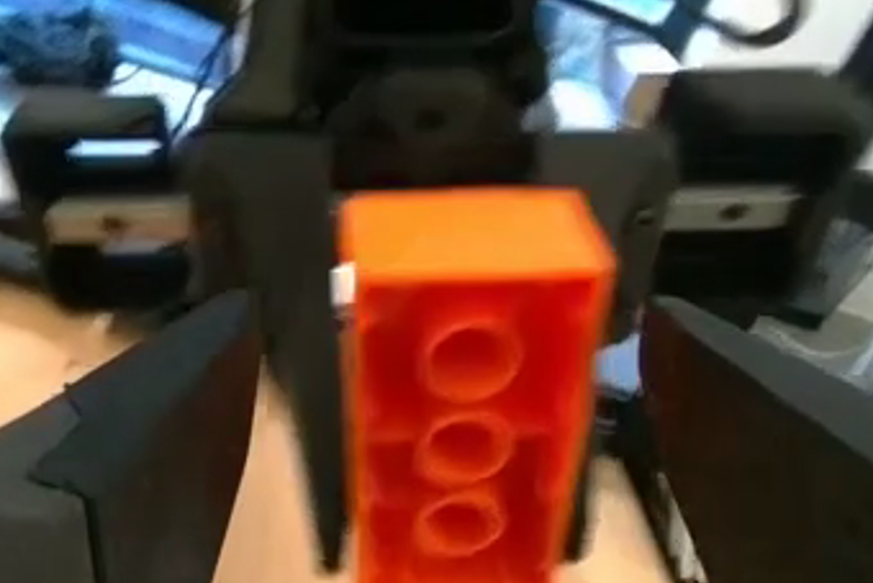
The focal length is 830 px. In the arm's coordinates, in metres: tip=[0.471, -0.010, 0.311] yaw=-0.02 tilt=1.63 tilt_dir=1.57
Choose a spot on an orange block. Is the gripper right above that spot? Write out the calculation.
Orange block: at (481, 260)
Spot straight below the gripper: (454, 332)
Error right in the image ~ -0.001 m
Error up in the image ~ -0.001 m
Image right, in the arm's axes = (cos(yaw), sin(yaw)) = (cos(-0.02), sin(-0.02)) = (1.000, -0.020)
Image up, in the arm's axes = (-sin(yaw), cos(yaw)) = (0.020, 1.000)
Move = error right * image right + error up * image up = -0.001 * (1.000, -0.020) + (-0.001) * (0.020, 1.000) = (-0.001, -0.001) m
Target = tip + move = (0.471, -0.010) + (-0.001, -0.001) = (0.470, -0.011) m
Distance to move = sqrt((-0.001)**2 + (-0.001)**2) = 0.001 m
Lined up (within 0.02 m)? 0.001 < 0.02, so yes
